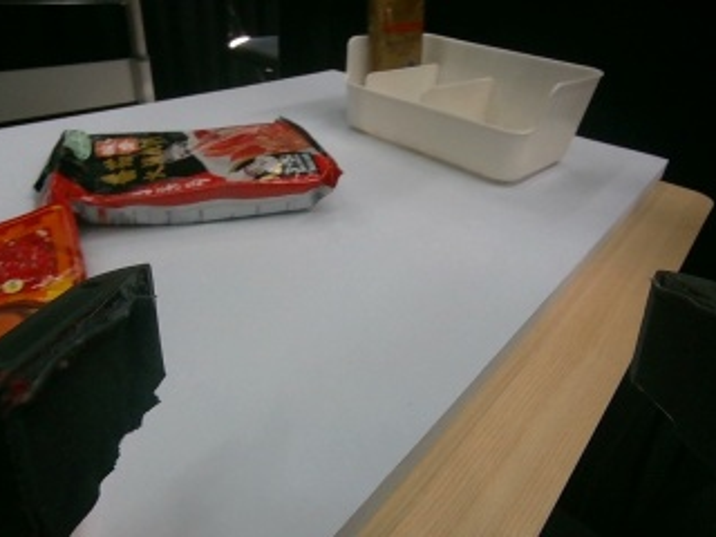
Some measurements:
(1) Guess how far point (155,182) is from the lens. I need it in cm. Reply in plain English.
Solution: Point (155,182) has a depth from the camera of 34.7 centimetres.
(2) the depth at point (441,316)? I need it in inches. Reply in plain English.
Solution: The depth of point (441,316) is 11.0 inches.
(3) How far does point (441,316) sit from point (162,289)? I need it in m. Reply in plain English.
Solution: The distance separating point (162,289) and point (441,316) is roughly 0.161 metres.
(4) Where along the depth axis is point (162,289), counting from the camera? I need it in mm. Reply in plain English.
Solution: Point (162,289) is at a depth of 275 millimetres.
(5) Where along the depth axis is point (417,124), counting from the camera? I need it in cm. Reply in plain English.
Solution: Seen from the camera, point (417,124) lies at a depth of 47.5 centimetres.
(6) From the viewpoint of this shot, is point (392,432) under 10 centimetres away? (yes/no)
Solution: No.
